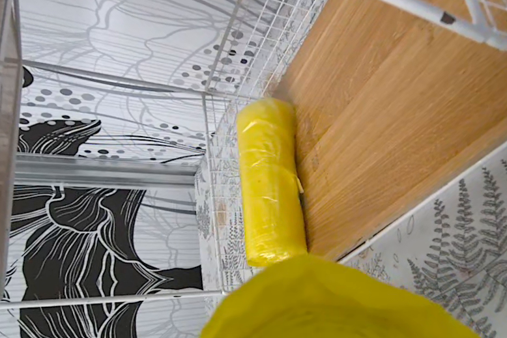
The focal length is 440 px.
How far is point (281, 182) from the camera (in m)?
0.382
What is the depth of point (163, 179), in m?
0.804
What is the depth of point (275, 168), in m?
0.384
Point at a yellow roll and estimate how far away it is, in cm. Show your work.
Location: (266, 121)
Opposite edges: (241, 184), (297, 179)
Size in the image = √((297 − 241)² + (184 − 179)²) = 56 px
Real size ≈ 5.0 cm
Distance = focal length × real size / size in the image = 440 × 5.0 / 56 = 39.3 cm
